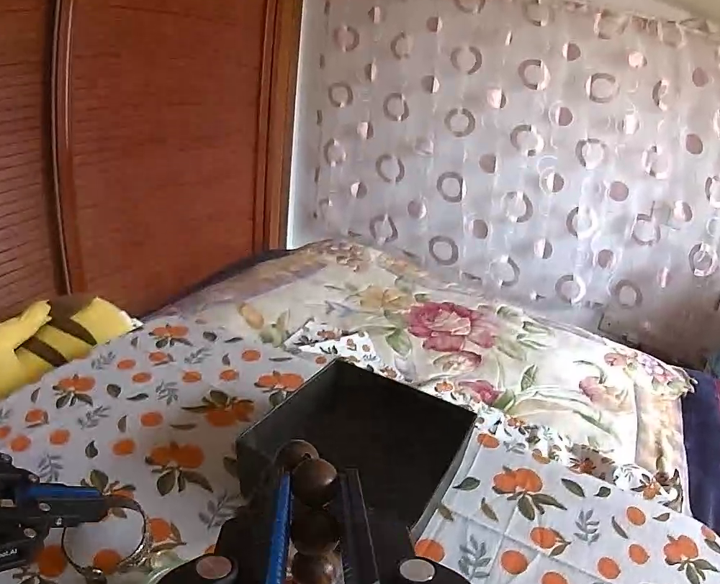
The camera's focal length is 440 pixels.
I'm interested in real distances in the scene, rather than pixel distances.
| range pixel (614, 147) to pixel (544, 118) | 0.34 metres |
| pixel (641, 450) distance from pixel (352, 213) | 1.85 metres |
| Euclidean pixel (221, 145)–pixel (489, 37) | 1.38 metres |
